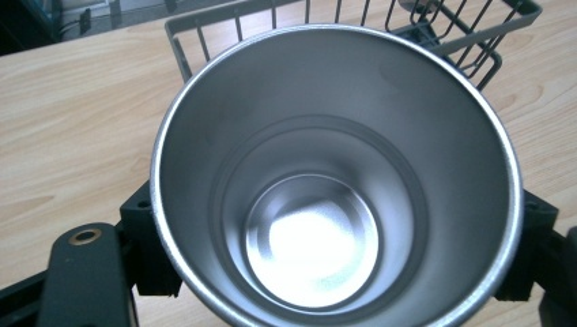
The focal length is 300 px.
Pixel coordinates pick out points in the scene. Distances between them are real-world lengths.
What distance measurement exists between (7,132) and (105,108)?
89 millimetres

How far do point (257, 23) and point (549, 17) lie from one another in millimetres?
342

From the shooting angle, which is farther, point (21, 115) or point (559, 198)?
point (21, 115)

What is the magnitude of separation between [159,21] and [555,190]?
0.435m

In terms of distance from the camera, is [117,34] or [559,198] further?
[117,34]

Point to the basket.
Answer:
(204, 23)

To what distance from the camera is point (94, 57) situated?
322 millimetres

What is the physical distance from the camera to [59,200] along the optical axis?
24.4 cm

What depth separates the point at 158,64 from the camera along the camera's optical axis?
1.038 ft

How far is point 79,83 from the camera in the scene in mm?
304

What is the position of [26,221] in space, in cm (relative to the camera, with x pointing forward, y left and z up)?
(23.6, 21.1, -4.6)

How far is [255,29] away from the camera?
1.123 feet

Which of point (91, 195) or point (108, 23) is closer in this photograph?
point (91, 195)

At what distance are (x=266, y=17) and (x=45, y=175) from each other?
280 mm

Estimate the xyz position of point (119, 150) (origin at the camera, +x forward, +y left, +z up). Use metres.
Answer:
(0.266, 0.154, 0.012)

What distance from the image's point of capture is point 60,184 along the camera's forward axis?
9.87 inches

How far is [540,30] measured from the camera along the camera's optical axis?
335mm

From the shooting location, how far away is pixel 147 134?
274mm
